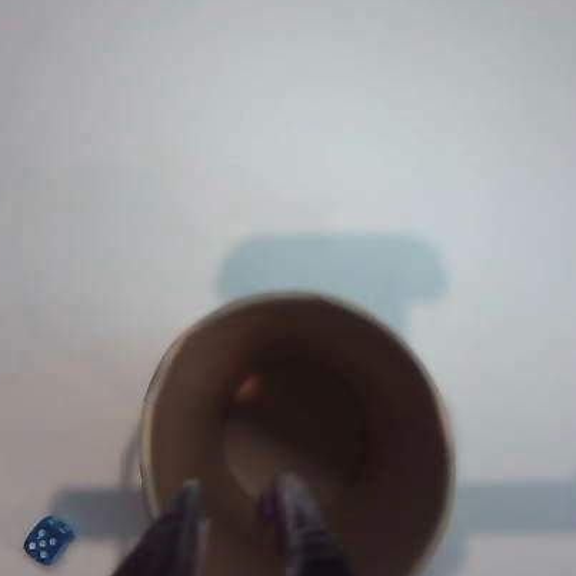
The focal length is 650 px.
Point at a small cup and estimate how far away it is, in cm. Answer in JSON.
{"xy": [286, 382], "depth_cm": 24.6}
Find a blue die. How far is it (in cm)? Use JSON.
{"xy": [50, 535], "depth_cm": 22.7}
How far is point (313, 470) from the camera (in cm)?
23.8
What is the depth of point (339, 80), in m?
0.287
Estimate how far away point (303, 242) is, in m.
0.267
